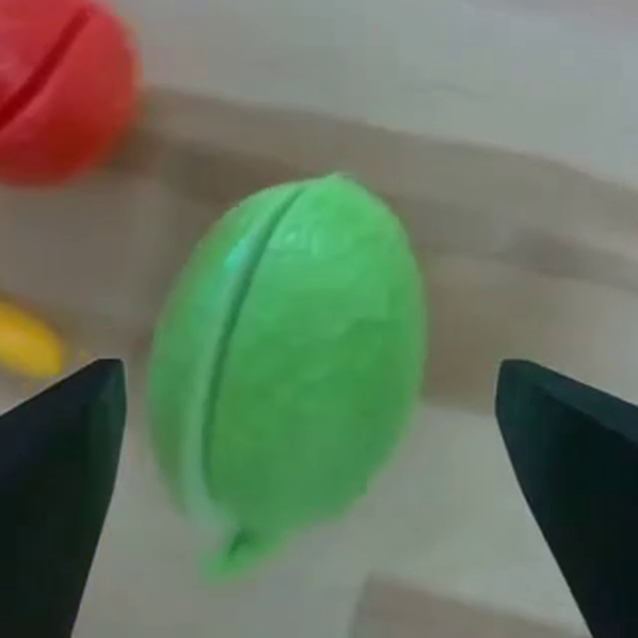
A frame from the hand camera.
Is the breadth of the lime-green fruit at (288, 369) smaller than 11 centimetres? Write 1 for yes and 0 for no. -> 1
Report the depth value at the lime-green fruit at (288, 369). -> 10.7 centimetres
